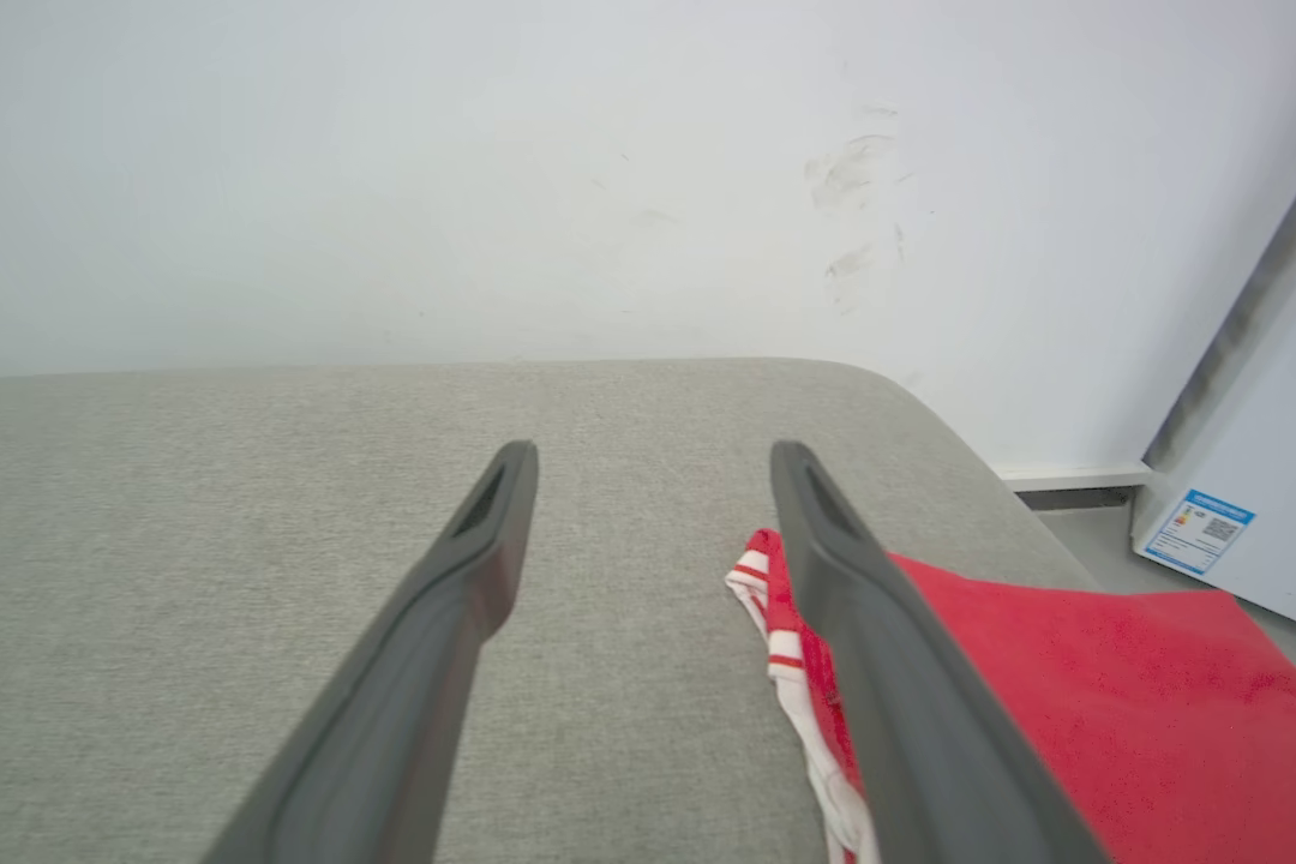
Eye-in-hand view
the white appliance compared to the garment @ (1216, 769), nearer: the garment
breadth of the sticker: 2.8 inches
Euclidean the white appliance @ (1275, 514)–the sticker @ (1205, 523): 2.7 inches
